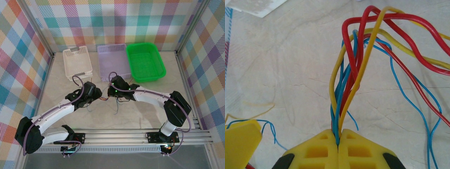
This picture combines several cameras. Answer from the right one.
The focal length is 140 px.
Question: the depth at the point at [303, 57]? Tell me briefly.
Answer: Depth: 26.6 centimetres.

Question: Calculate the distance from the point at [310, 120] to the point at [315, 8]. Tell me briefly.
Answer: Looks like 20.3 centimetres.

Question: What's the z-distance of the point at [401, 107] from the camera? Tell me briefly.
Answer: Roughly 17.2 centimetres.

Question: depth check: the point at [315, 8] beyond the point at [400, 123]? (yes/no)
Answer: Yes

